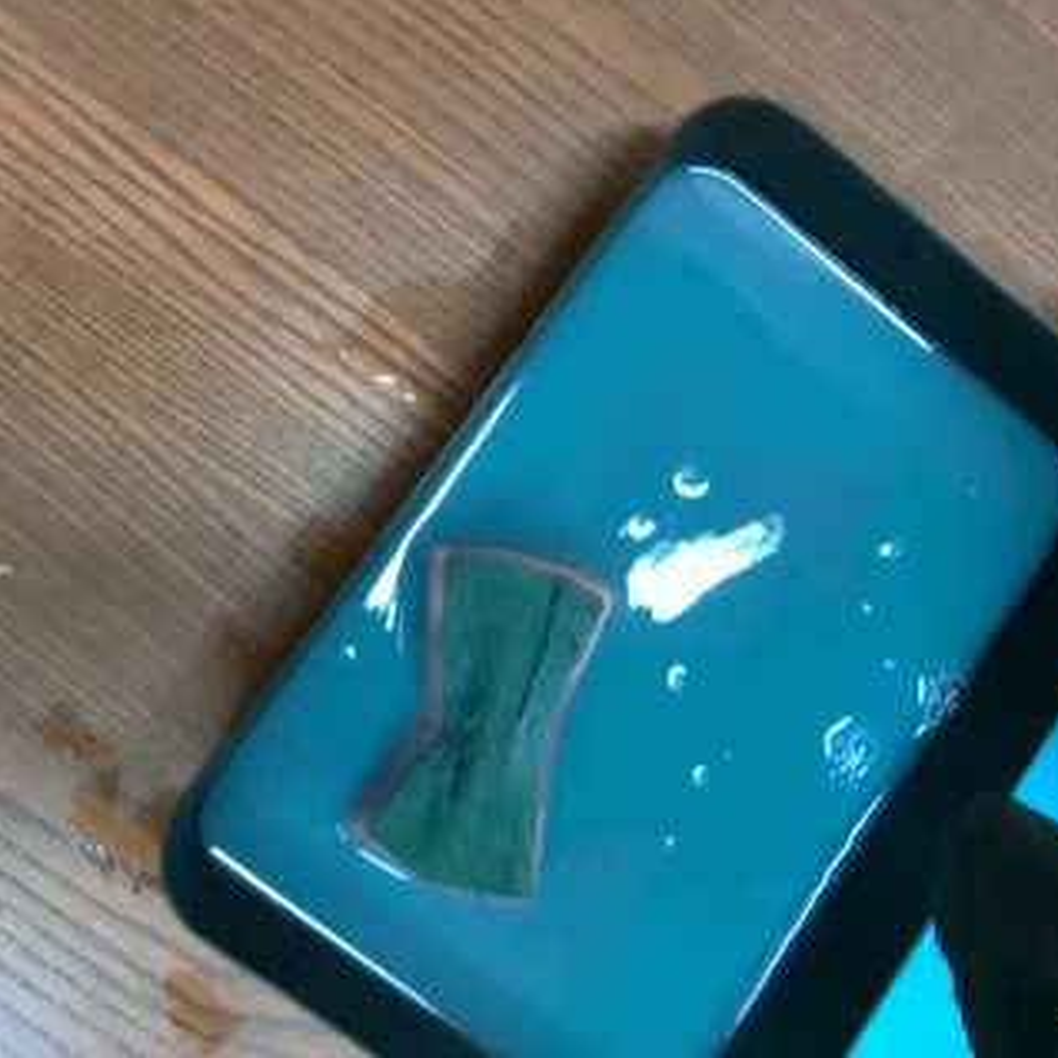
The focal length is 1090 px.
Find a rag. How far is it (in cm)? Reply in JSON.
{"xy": [484, 720], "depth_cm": 29.4}
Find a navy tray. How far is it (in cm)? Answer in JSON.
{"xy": [949, 427], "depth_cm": 34.0}
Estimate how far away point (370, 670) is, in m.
0.31
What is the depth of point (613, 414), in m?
0.33
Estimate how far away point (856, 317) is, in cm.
33.7
